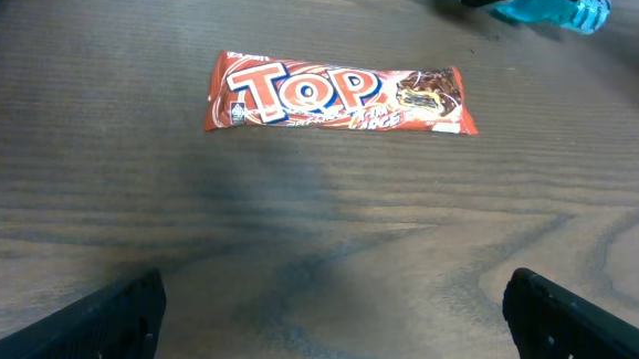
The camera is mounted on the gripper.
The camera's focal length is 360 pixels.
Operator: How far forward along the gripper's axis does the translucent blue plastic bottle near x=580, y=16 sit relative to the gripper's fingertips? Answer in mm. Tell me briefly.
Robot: Still 233 mm.
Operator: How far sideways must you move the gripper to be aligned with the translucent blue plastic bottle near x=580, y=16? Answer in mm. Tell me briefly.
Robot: About 198 mm right.
